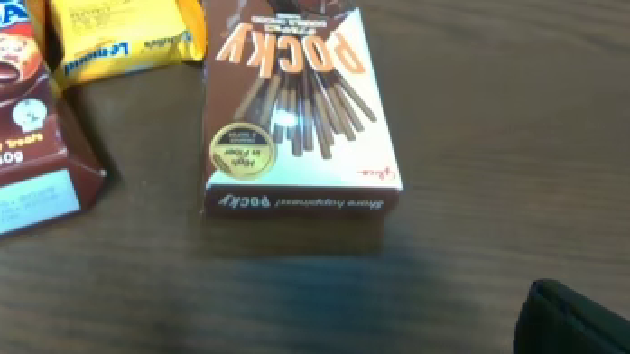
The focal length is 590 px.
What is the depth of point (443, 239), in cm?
23.8
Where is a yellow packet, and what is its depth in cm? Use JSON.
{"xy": [129, 20], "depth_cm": 26.6}
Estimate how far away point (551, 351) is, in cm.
8.5
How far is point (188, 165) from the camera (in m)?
0.25
